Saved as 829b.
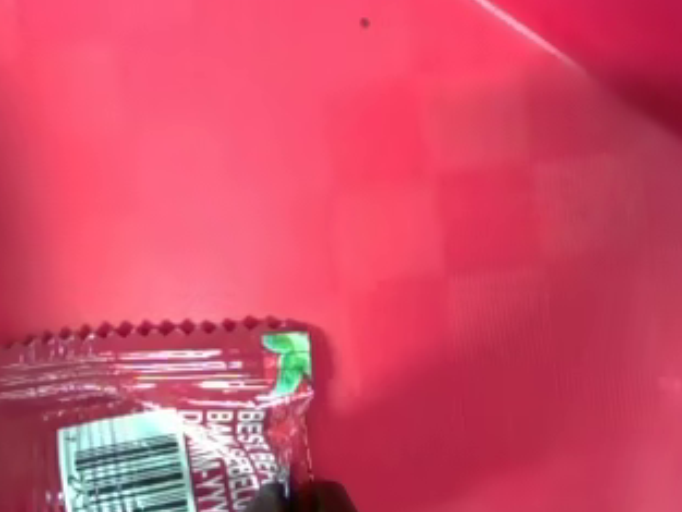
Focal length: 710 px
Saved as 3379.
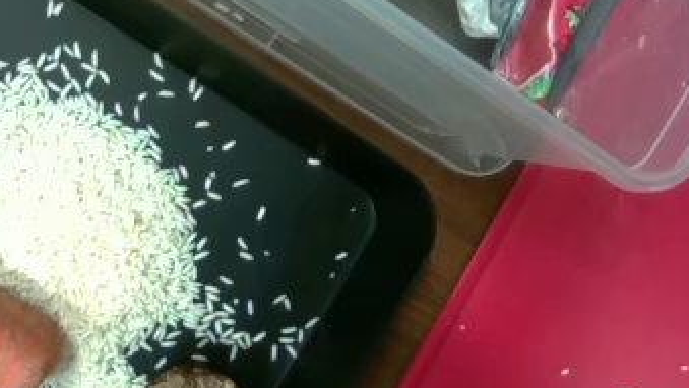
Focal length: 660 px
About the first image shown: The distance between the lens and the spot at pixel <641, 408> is eighty-nine millimetres.
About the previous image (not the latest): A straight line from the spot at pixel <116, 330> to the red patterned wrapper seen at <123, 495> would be twenty-four millimetres long.
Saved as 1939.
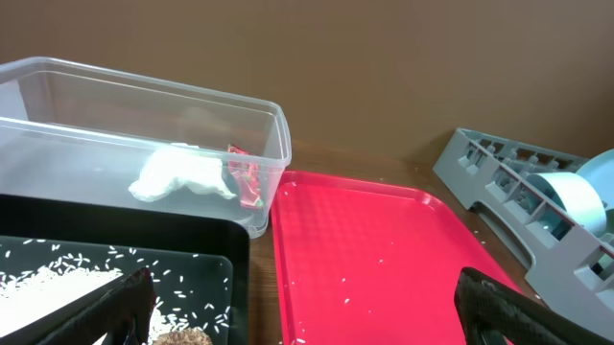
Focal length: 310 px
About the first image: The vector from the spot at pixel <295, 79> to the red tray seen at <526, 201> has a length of thirty-two millimetres.
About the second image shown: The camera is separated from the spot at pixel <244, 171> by two hundred seventy-two millimetres.
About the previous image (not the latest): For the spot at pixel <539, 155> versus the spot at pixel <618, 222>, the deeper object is the spot at pixel <618, 222>.
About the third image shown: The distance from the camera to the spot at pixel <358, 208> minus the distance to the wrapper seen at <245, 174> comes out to one hundred fifty-two millimetres.
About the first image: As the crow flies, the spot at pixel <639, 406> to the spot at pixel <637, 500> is thirteen millimetres.
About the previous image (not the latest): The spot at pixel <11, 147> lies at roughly two hundred forty-four millimetres from the camera.
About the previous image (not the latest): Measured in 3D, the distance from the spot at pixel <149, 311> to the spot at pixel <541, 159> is one hundred sixty-two millimetres.
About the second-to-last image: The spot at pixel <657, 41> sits two hundred sixty-one millimetres from the camera.
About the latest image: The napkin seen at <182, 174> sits three hundred millimetres from the camera.
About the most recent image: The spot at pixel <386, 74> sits five hundred eighty-four millimetres from the camera.
